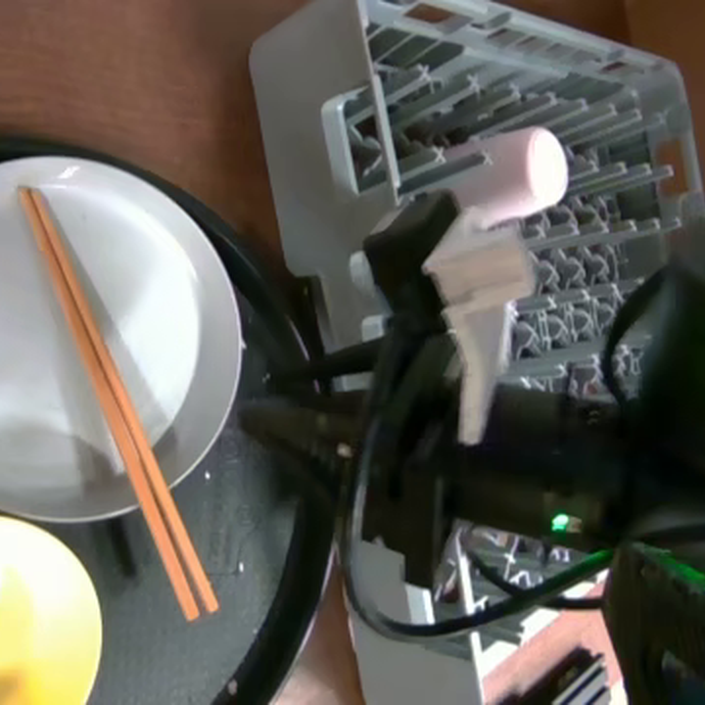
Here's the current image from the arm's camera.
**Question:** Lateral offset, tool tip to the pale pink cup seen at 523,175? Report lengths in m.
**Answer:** 0.16 m right

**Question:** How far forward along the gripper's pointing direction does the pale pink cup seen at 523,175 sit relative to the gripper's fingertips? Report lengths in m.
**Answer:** 0.39 m

